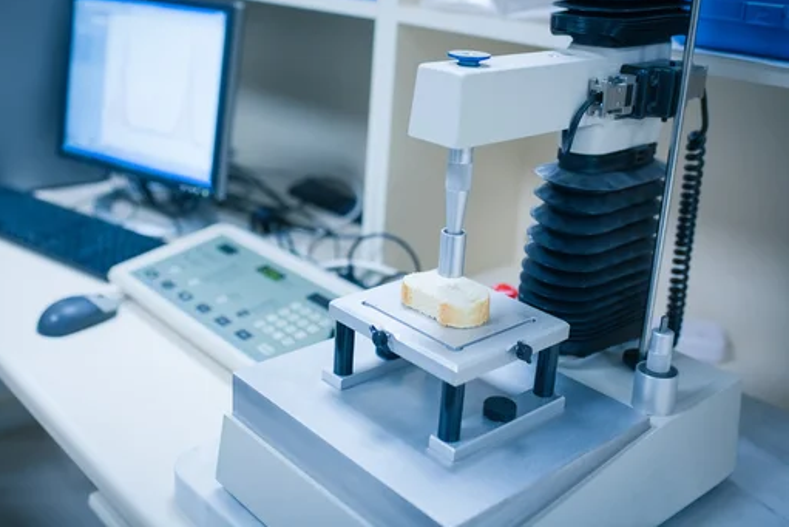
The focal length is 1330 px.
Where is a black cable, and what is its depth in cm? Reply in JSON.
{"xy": [686, 220], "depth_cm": 161.5}
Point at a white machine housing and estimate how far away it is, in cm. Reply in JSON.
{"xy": [527, 98], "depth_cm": 134.2}
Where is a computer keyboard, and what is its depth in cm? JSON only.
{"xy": [50, 229], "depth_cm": 210.1}
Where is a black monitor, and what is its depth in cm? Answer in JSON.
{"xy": [152, 85], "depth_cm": 216.5}
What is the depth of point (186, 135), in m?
2.131
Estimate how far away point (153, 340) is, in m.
1.766
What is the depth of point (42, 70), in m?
2.327
